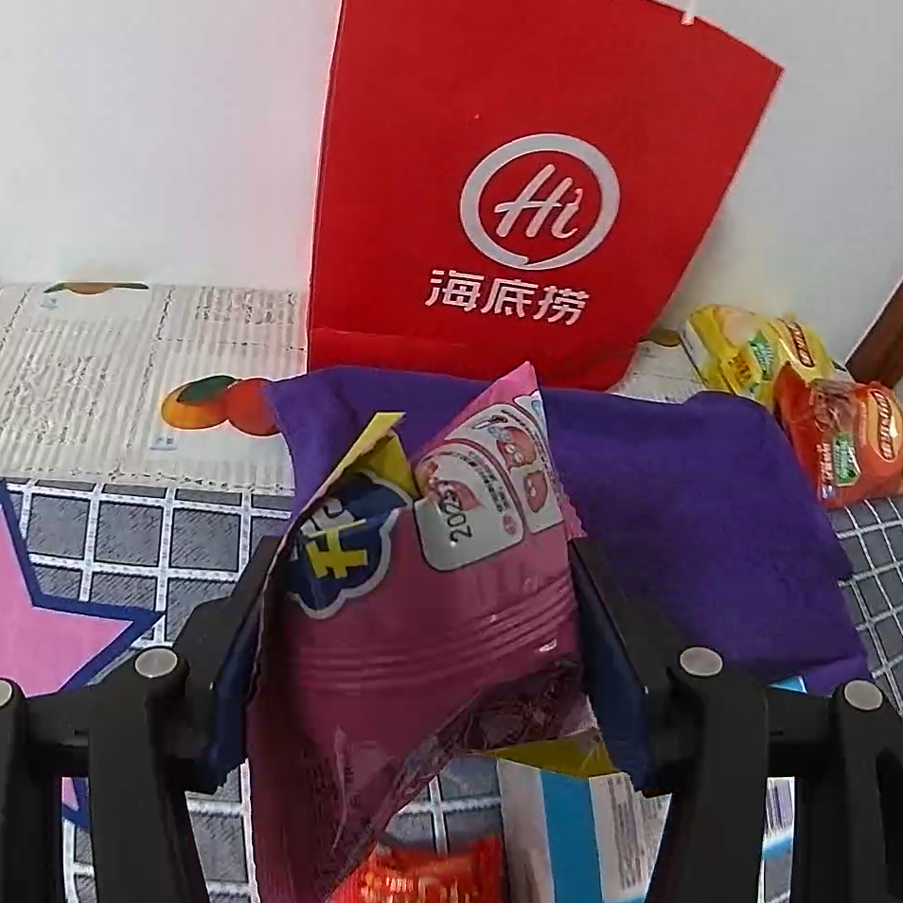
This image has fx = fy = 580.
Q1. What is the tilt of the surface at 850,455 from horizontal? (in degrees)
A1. 35

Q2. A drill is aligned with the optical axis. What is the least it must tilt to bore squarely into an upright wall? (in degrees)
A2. 50

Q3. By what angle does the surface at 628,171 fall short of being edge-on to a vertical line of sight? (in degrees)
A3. 1

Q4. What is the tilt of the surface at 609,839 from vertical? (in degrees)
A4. 86

